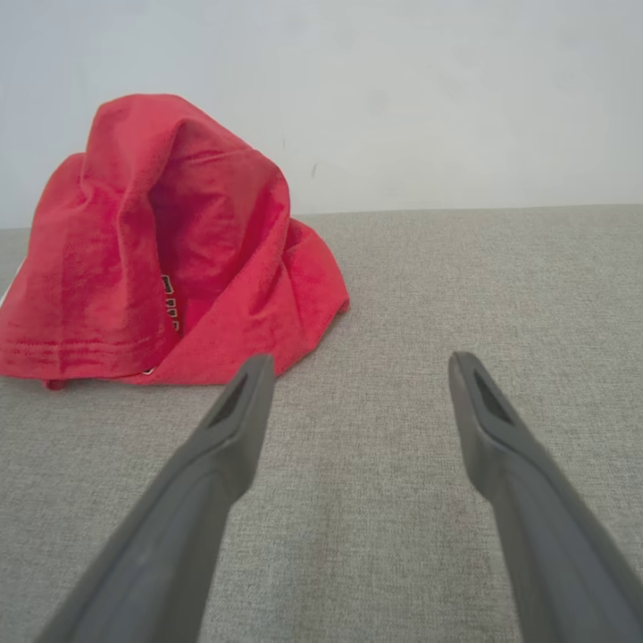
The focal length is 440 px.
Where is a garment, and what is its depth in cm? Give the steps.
Position in the image: (162, 242)
Opposite edges: (35, 213), (321, 337)
Size in the image = sqrt((321 - 35)^2 + (337 - 213)^2) = 312 px
Real size: about 15.7 cm
Depth = focal length * real size / size in the image = 440 * 15.7 / 312 = 22.1 cm
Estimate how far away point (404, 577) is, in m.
0.159
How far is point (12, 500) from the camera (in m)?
0.189
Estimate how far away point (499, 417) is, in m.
0.091
